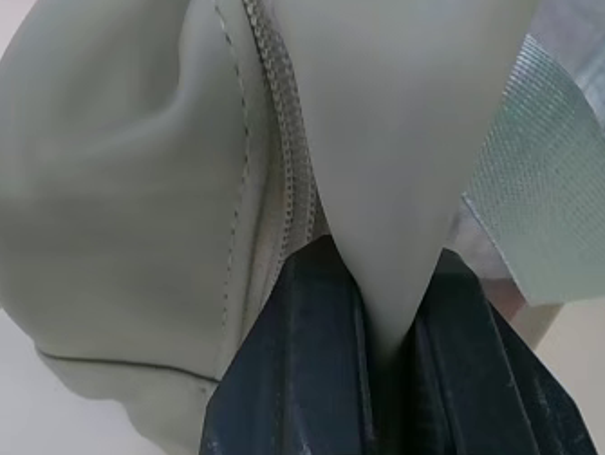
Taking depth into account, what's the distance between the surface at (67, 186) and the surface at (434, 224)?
5.8 cm
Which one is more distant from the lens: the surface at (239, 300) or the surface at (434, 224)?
the surface at (239, 300)
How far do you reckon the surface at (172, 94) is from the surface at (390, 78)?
4.3 cm
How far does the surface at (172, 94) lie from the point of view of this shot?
10.3 cm
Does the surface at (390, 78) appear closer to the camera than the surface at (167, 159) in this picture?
yes
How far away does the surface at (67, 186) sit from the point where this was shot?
10.5 cm
